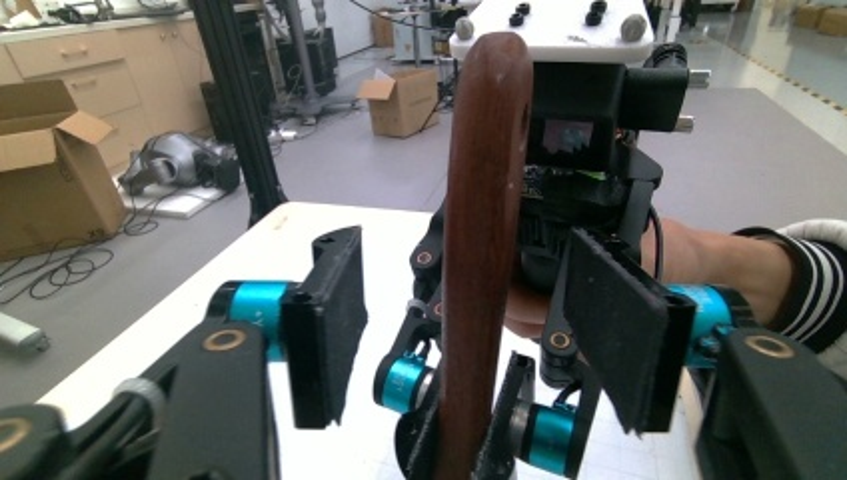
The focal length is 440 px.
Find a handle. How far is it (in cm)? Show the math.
Position in the image: (484, 219)
Opposite edges: (445, 253), (512, 260)
Size in the image = sqrt((512 - 445)^2 + (260 - 253)^2) = 67 px
Physical size ≈ 1.2 cm
Depth = focal length * physical size / size in the image = 440 * 1.2 / 67 = 7.9 cm
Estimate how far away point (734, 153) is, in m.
2.365
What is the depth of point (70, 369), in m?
1.299
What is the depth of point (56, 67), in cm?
220.0
